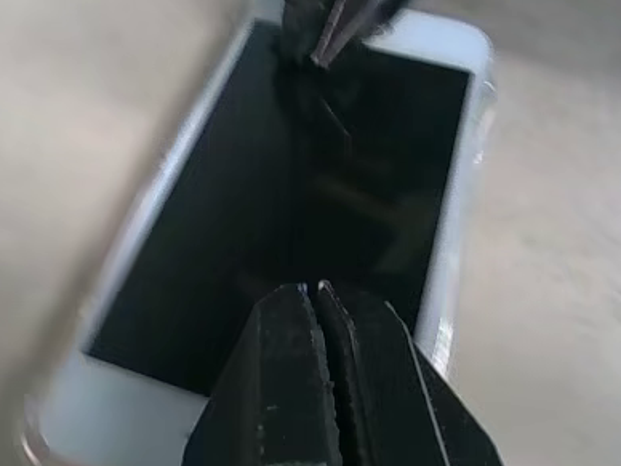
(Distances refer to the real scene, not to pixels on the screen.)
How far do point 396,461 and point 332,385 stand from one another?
0.01 m

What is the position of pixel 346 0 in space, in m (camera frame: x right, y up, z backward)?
(0.007, 0.045, -0.125)

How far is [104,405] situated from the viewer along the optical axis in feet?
0.31

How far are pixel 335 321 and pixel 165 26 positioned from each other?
0.315 ft

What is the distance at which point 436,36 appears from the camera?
0.16 metres

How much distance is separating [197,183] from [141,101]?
2.6cm

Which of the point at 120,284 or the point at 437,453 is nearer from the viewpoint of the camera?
the point at 437,453

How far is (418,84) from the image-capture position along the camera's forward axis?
0.14 metres

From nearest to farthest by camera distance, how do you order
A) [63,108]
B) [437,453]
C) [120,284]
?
[437,453] < [120,284] < [63,108]

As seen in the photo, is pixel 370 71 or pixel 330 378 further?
pixel 370 71

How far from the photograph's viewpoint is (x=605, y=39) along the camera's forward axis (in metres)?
0.18

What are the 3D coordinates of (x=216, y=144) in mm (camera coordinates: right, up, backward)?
(-19, 17, -125)

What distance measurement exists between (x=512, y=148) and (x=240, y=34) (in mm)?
66

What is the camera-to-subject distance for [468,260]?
0.13 metres

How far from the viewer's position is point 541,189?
14.2 centimetres

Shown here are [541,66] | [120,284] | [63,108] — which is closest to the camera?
[120,284]

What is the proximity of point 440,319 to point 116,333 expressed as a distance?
58mm

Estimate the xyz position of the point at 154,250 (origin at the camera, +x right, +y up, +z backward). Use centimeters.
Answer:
(-2.7, -0.3, -10.9)

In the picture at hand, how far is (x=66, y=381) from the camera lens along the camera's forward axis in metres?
0.10

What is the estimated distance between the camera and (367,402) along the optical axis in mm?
64

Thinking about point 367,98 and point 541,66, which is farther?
point 541,66

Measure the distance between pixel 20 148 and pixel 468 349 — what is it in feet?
0.31

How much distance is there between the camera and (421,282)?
11.7 centimetres
